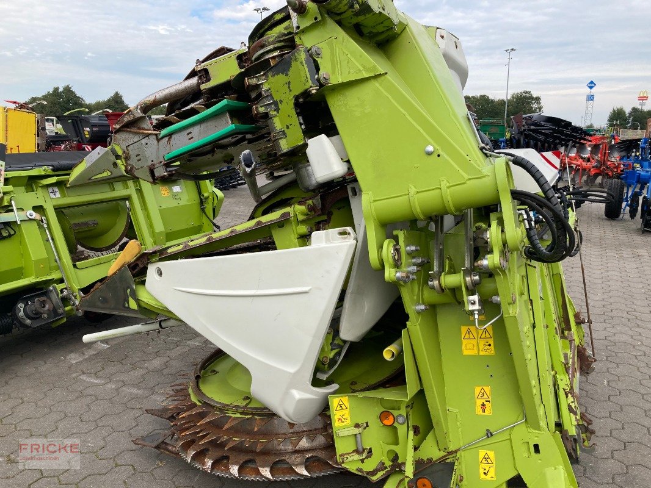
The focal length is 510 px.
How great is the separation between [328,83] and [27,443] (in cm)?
286

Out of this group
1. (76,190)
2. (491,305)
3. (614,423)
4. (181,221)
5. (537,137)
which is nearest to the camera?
(491,305)

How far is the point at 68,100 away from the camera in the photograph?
1623 inches

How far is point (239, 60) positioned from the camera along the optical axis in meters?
2.26

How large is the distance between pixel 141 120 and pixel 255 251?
97 centimetres

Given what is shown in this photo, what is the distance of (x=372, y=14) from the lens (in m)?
1.98

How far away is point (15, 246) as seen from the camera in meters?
4.20

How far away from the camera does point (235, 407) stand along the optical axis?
8.59 ft

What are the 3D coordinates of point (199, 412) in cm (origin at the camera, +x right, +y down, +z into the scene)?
(-67, 89, 270)

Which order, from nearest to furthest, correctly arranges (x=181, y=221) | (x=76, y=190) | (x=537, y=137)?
(x=537, y=137)
(x=76, y=190)
(x=181, y=221)

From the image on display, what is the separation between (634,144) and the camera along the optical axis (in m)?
10.2

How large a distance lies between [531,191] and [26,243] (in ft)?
12.8

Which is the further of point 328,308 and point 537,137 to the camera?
point 537,137

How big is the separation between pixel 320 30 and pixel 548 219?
3.65 ft

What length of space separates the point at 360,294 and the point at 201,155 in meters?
1.06

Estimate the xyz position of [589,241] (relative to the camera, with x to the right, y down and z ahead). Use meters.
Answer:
(4.22, -0.04, 8.16)

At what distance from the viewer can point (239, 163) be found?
9.64 ft

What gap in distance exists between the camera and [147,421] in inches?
131

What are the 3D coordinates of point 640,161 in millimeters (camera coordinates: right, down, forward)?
(5639, -1482, 9133)

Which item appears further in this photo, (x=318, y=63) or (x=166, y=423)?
(x=166, y=423)

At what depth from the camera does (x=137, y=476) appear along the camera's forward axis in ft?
9.05

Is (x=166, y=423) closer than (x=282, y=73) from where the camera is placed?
No

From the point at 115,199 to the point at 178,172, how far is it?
2.64m
